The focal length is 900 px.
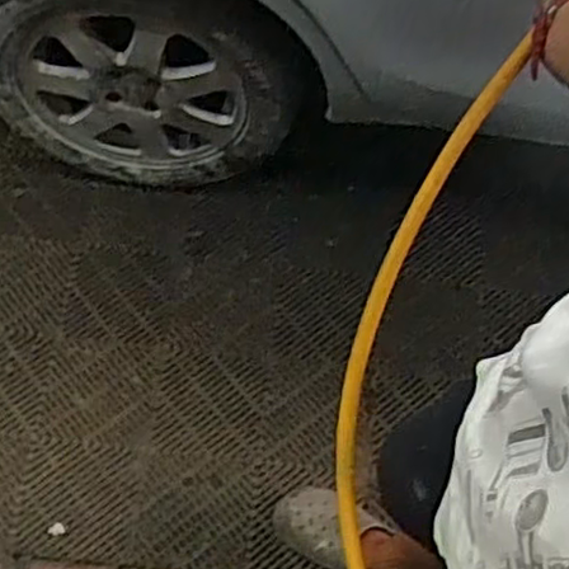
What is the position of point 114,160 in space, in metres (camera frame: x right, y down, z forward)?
(-0.334, -0.244, 1.771)

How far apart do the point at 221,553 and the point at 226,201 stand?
2.284 ft

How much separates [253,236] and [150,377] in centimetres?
35.5

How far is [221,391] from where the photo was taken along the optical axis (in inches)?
66.04

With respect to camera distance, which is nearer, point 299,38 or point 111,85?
point 299,38

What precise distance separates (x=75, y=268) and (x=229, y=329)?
33.9 centimetres

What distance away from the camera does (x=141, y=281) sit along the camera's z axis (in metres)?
1.780

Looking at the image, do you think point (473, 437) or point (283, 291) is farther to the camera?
point (283, 291)

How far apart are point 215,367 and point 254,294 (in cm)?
17.3

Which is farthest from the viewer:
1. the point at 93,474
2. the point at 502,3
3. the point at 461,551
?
the point at 93,474

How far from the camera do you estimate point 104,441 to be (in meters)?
1.614

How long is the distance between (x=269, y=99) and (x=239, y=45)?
129mm

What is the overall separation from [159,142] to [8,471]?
0.668 meters

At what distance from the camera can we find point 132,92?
162.0 centimetres

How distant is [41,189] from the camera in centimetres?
187.0

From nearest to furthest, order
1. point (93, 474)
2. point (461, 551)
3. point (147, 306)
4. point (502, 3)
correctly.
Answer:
point (461, 551), point (502, 3), point (93, 474), point (147, 306)

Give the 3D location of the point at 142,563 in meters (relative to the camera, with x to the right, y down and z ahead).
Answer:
(-0.239, 0.470, 1.508)

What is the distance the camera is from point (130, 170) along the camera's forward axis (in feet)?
5.865

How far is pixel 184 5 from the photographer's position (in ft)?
4.709

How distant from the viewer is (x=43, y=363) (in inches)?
66.51

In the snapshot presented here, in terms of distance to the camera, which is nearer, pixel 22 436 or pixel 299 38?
pixel 299 38

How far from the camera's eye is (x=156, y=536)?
152.6 centimetres

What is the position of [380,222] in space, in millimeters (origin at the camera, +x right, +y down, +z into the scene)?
(193, -124, 1805)
